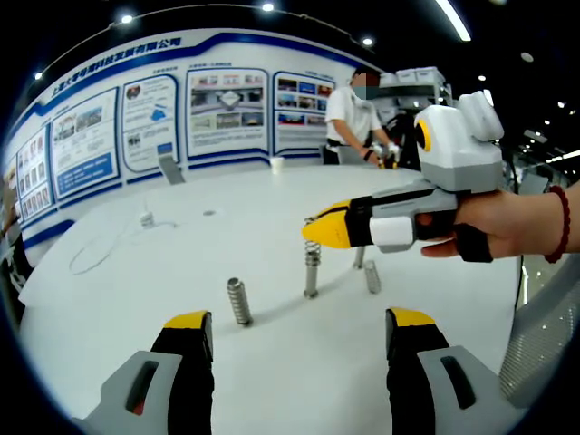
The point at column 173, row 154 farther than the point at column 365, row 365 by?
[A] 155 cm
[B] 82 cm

A

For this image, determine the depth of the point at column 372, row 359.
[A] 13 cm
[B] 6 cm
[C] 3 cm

A

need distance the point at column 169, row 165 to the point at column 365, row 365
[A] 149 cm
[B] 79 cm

A

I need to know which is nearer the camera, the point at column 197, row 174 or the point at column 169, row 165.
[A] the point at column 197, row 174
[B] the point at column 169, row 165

B

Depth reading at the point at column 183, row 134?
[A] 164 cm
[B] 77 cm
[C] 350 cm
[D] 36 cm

A

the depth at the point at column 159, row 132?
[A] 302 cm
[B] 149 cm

B

